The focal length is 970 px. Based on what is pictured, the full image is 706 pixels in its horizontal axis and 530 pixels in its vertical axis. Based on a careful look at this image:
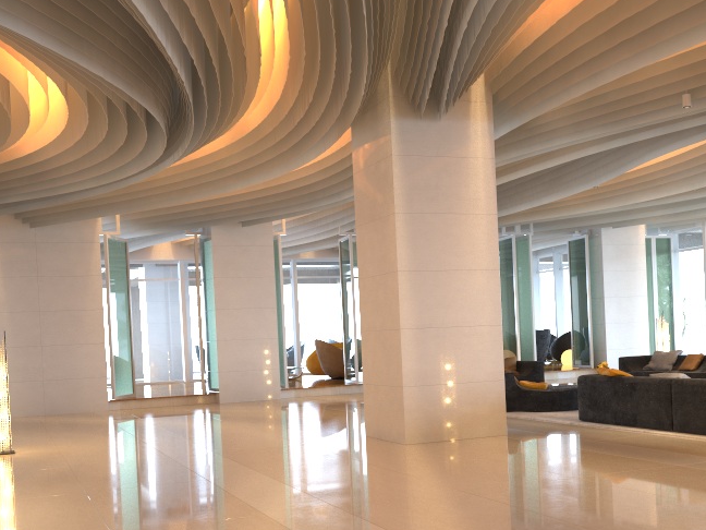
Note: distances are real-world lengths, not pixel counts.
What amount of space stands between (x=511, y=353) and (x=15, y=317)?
10748 mm

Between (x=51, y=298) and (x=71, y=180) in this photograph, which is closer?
(x=71, y=180)

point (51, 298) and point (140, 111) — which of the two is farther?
point (51, 298)

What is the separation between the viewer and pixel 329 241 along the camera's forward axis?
24378 millimetres

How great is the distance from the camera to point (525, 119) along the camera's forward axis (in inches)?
429

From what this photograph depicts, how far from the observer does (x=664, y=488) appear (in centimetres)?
668

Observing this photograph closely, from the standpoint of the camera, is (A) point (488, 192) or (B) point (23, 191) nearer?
(A) point (488, 192)

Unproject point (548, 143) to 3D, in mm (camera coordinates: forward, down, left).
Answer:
(12382, -1549, -2502)

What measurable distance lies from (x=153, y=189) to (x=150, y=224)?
4.05m

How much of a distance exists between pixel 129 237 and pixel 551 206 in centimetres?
888

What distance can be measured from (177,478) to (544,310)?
22.9 meters

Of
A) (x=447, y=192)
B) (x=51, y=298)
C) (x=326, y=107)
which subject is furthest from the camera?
(x=51, y=298)

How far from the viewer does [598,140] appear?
502 inches

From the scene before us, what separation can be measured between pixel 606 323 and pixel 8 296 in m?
13.0

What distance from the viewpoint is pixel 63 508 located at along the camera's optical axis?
287 inches

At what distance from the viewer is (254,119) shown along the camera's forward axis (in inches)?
500

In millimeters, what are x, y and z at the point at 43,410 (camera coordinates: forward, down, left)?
(18477, 2749, 5806)

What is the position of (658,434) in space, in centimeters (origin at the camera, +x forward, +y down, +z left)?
(999, 180, -326)

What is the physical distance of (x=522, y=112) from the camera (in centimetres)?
1097

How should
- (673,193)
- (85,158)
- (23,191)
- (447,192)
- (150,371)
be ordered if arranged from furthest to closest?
(150,371) > (673,193) > (23,191) > (85,158) > (447,192)

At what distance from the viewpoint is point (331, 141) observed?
11.9 metres

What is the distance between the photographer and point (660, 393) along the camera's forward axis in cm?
1019

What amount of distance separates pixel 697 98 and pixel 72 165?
8.45 m
